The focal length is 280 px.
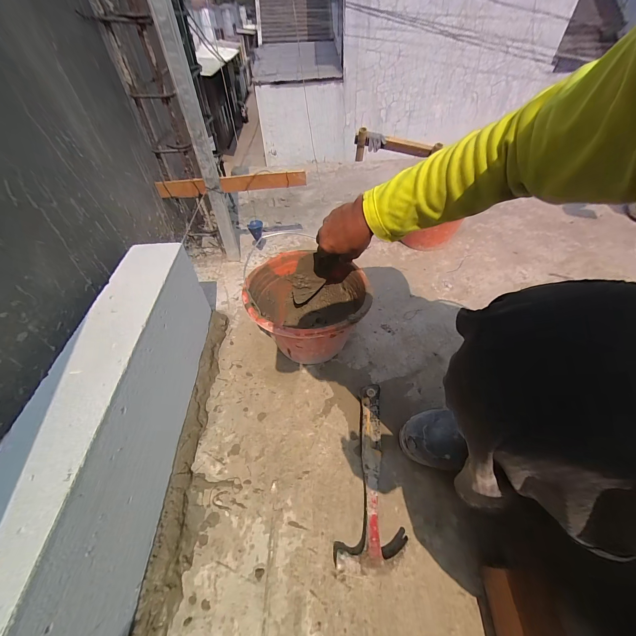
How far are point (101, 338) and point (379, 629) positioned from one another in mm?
523

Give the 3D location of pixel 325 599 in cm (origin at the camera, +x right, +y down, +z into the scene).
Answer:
(1.0, 36.8, 37.0)

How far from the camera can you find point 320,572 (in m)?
0.389

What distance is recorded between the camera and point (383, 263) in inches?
33.18

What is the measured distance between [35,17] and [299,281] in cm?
56.6

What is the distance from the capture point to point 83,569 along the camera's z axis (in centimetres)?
27.7

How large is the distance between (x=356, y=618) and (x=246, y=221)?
105.8 centimetres

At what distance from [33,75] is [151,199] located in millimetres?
311

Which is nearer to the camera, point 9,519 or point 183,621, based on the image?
point 9,519

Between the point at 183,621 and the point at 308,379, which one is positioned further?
the point at 308,379

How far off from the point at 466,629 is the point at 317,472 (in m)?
0.254

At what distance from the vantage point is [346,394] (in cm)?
56.5

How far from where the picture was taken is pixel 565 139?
224mm

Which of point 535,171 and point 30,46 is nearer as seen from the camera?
point 535,171

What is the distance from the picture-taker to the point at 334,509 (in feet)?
1.432

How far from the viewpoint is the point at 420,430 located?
0.470 metres

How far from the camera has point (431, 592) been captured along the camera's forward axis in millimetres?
370

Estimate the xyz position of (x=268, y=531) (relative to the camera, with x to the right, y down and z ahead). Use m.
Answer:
(-0.074, 0.318, 0.422)

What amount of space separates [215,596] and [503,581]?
14.40 inches

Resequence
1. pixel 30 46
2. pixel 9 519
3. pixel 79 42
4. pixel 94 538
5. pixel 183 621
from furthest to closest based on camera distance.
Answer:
pixel 79 42, pixel 30 46, pixel 183 621, pixel 94 538, pixel 9 519

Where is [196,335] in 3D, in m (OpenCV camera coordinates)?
(-0.259, 0.038, 0.606)

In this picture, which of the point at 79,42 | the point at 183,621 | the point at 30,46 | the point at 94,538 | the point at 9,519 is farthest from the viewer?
the point at 79,42

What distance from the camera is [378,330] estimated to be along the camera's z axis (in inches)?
26.41
